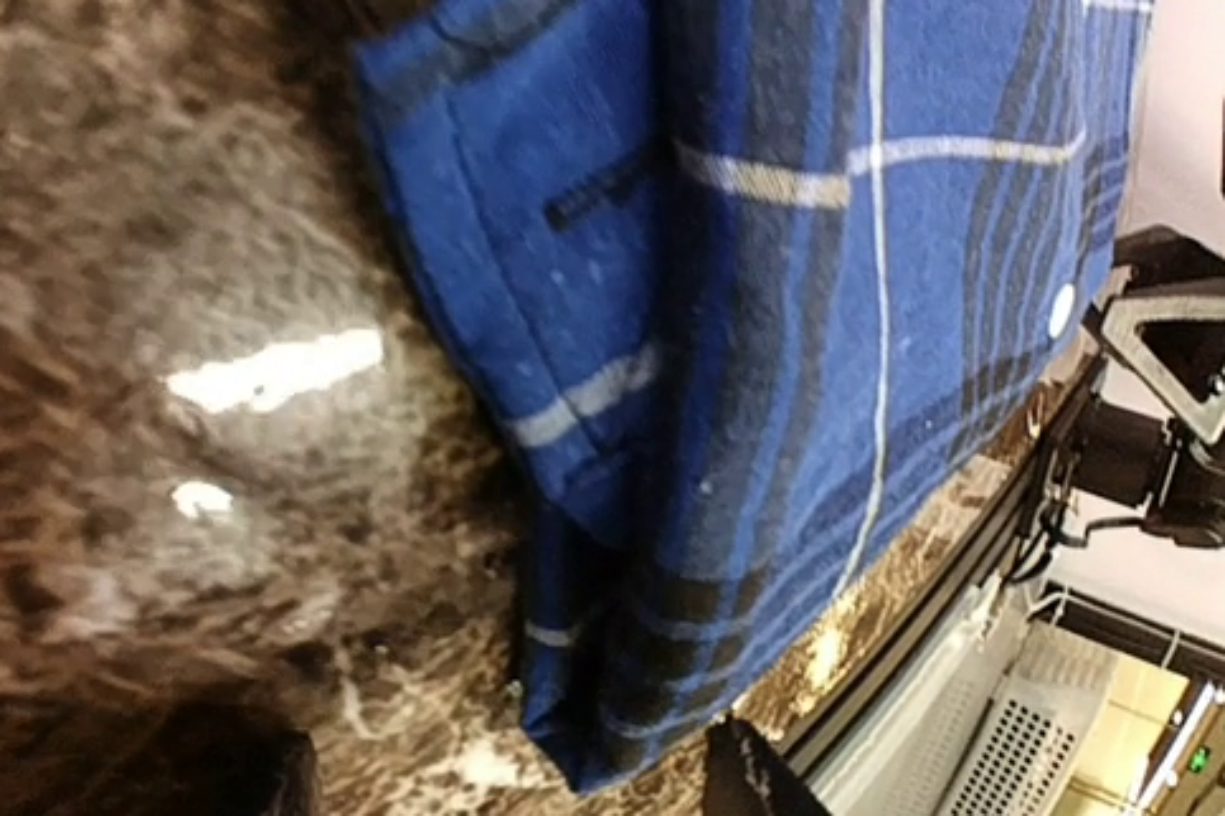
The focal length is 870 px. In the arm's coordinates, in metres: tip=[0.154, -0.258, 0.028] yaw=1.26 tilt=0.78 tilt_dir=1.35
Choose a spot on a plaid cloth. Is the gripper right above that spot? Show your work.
Plaid cloth: pixel (751, 165)
Spot straight below the gripper: (419, 694)
Gap right in the image ~ 0.020 m
Gap up in the image ~ 0.068 m
Image right, in the arm's axes = (cos(yaw), sin(yaw)) = (cos(1.26), sin(1.26)) = (0.306, 0.952)
Image up, in the arm's axes = (-sin(yaw), cos(yaw)) = (-0.952, 0.306)
Move = gap right * image right + gap up * image up = 0.020 * (0.306, 0.952) + 0.068 * (-0.952, 0.306) = (-0.059, 0.040) m
Target = tip + move = (0.154, -0.258) + (-0.059, 0.040) = (0.095, -0.218) m
Distance to move = sqrt((-0.059)**2 + 0.040**2) = 0.071 m
Lined up (within 0.02 m)? 0.071 >= 0.02, so no
